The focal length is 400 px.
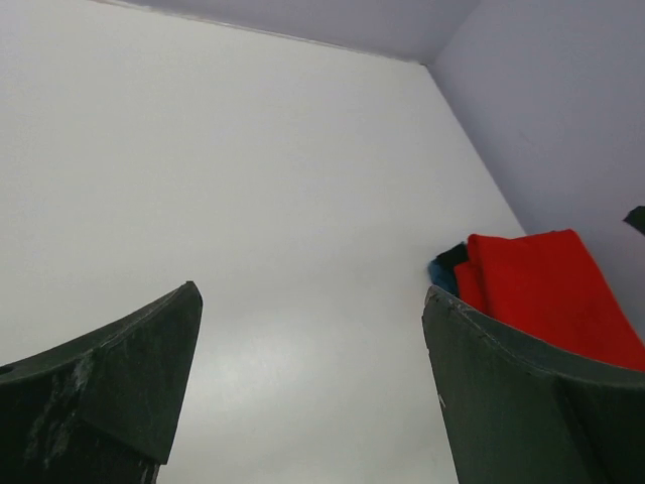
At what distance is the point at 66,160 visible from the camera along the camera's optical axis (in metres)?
0.366

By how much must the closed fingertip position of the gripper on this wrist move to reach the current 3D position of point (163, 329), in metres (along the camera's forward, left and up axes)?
(-0.030, 0.043, -0.006)

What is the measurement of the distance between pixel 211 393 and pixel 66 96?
13.08 inches

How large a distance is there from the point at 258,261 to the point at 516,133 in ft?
1.821

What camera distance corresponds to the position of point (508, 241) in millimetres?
509

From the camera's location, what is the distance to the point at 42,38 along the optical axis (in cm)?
42.0

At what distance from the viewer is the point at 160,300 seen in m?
0.127

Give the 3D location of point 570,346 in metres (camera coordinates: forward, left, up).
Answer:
(0.474, -0.298, -0.121)

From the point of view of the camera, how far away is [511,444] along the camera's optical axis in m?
0.079

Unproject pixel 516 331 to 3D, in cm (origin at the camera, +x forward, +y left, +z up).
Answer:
(9.9, -4.8, -2.1)

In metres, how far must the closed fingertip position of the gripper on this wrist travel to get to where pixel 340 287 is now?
0.294

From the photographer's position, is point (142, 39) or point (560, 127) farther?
point (560, 127)

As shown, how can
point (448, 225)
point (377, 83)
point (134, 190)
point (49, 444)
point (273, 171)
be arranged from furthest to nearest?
1. point (377, 83)
2. point (448, 225)
3. point (273, 171)
4. point (134, 190)
5. point (49, 444)

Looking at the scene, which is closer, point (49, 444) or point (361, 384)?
point (49, 444)

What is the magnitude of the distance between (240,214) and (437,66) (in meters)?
0.619

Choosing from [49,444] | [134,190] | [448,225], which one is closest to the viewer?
[49,444]

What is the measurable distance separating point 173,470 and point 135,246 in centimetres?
18.9

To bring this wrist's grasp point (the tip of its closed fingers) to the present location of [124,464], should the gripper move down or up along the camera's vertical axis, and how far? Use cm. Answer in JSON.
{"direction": "down", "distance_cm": 3.5}

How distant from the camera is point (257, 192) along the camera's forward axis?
45.3 centimetres

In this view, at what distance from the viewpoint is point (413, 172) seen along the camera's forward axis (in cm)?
61.5

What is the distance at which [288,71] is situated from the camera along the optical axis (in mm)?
593

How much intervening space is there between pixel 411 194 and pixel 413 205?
0.020 meters

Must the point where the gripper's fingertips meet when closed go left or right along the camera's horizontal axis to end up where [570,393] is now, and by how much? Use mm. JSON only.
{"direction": "right", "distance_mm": 44}

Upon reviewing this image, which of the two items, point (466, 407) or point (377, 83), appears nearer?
point (466, 407)

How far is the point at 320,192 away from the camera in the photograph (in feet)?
1.642

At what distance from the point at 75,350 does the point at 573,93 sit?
75.2cm

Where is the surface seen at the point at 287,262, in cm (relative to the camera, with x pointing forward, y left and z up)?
(42.5, 4.0, -1.7)
